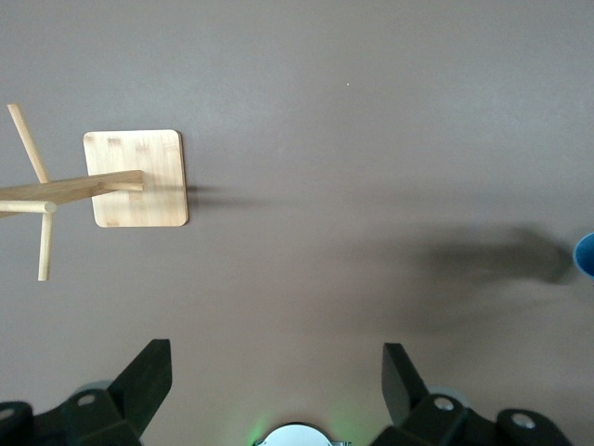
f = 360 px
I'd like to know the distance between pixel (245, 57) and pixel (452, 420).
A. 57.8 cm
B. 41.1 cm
A.

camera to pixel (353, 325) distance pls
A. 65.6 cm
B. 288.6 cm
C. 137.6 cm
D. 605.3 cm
A.

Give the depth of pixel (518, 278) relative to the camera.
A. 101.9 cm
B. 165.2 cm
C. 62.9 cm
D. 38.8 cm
C.

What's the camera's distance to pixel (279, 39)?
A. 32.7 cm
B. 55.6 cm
B.

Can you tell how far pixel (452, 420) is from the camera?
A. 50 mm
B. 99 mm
B.

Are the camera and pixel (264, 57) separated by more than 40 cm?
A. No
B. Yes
B.

